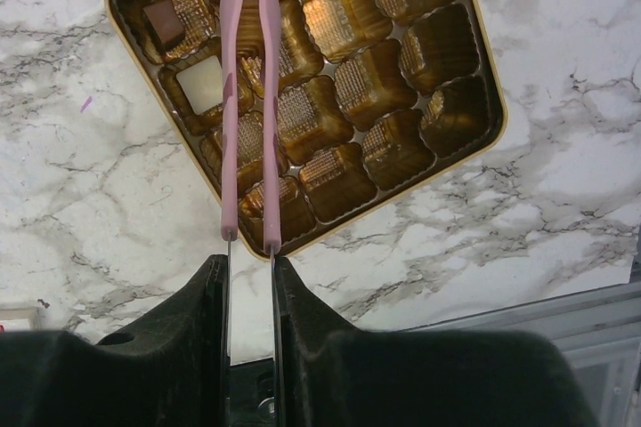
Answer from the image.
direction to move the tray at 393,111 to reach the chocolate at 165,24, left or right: left
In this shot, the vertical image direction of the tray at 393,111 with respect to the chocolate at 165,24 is down.
